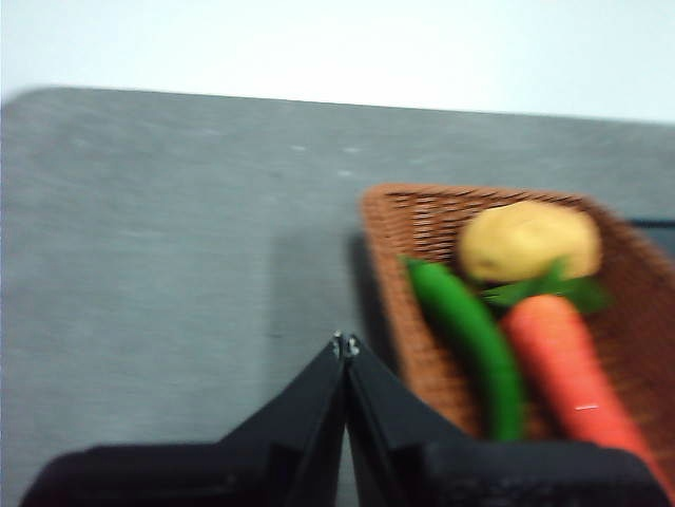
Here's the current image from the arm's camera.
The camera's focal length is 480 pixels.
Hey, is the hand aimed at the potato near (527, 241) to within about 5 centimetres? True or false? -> False
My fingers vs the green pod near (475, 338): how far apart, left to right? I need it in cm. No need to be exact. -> 7 centimetres to the right, roughly.
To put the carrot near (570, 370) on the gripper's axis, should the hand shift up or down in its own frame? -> In the tool frame, the vertical direction toward the carrot near (570, 370) is down.
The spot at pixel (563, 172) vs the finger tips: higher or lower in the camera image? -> The spot at pixel (563, 172) is higher in the camera image.
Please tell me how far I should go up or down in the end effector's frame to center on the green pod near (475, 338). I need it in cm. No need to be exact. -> Move the gripper 7 centimetres down.
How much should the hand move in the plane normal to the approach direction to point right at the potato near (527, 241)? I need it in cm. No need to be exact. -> It's 12 centimetres to the right and 3 centimetres down.
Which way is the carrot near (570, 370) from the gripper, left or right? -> Pretty sure it's right.
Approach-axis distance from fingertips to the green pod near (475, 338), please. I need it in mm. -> Close to 118 millimetres.
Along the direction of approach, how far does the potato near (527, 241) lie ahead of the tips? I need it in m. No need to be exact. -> That'd be 0.19 metres.
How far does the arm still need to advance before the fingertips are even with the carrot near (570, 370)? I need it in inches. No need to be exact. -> 4 inches in the pointing direction.
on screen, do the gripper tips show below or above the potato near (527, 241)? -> The gripper tips appear below the potato near (527, 241) in the picture.
